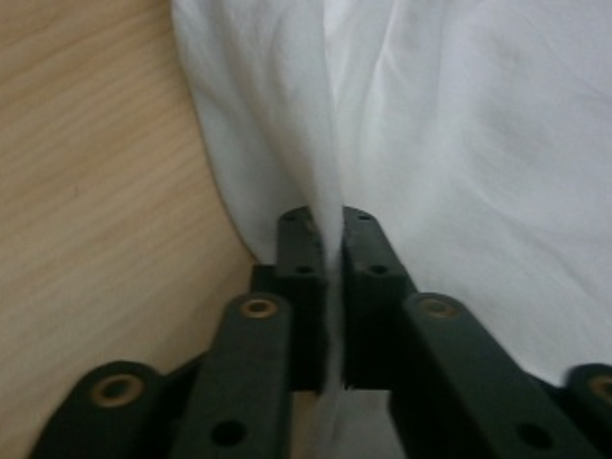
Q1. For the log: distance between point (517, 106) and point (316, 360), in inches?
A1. about 5 in

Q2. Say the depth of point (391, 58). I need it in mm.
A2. about 147 mm

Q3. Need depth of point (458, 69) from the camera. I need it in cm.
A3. about 16 cm

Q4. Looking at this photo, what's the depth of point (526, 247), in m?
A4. about 0.12 m

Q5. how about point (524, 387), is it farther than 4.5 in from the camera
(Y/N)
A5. N

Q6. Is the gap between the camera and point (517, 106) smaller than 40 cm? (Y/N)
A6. Y

